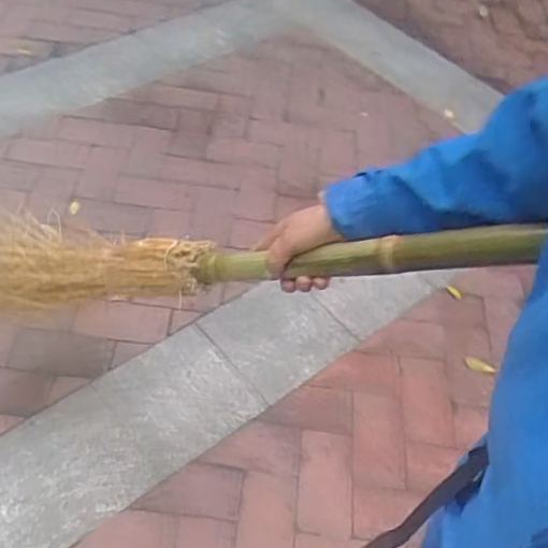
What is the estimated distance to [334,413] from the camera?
1.432 metres

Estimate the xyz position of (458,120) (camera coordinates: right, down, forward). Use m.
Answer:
(0.678, -0.559, 2.424)

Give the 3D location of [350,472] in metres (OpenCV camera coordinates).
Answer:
(0.167, 0.434, 1.337)

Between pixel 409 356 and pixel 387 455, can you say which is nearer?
pixel 387 455

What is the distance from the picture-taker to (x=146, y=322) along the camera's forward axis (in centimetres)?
148.5

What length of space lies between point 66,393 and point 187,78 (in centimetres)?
126.9

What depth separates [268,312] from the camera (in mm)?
1589

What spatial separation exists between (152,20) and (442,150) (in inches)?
87.52

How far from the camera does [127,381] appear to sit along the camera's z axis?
1.428 metres

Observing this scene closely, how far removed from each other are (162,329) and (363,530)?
66.0cm

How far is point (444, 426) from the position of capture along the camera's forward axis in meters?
1.406

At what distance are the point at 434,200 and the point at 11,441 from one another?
1.138 m

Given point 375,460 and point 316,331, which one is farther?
point 316,331

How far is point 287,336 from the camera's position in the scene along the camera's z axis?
1.566 m

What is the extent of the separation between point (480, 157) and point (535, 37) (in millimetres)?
2430

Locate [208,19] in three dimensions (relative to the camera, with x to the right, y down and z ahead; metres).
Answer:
(-0.258, -0.976, 2.515)

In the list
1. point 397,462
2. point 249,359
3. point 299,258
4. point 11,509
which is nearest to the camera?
point 299,258

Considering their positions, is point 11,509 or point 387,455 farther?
point 387,455

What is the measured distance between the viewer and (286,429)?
1388 millimetres

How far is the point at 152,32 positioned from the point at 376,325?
1.537m

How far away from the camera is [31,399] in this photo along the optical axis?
1436 millimetres

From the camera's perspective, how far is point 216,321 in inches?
60.99

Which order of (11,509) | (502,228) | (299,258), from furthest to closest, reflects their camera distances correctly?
(11,509) > (299,258) > (502,228)
